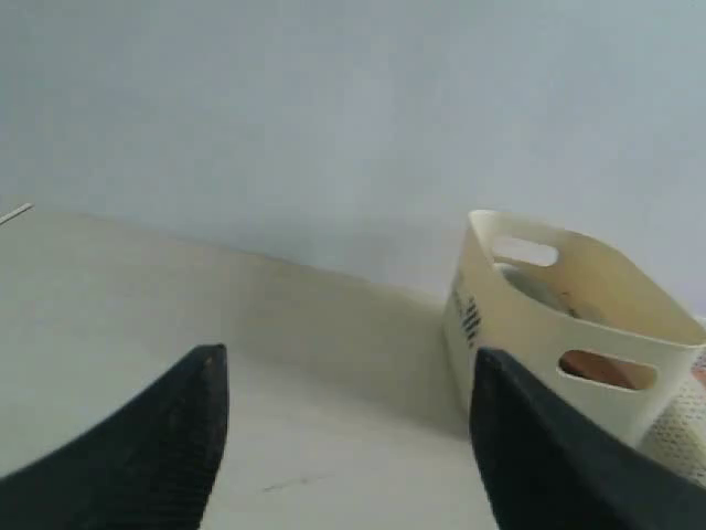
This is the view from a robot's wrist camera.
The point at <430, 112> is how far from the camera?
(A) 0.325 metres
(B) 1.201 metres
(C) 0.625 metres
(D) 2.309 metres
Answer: (C) 0.625 metres
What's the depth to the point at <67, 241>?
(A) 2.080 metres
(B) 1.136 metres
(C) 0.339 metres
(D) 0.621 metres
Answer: (D) 0.621 metres
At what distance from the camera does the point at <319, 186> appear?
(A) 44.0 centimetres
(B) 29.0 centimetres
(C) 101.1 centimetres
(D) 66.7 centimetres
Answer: (D) 66.7 centimetres
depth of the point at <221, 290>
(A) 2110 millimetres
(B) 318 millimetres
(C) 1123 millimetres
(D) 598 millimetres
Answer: (D) 598 millimetres
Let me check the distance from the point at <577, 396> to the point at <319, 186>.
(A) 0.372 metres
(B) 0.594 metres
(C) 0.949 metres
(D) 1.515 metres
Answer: (A) 0.372 metres
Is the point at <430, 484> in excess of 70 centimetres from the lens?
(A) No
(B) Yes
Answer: (A) No
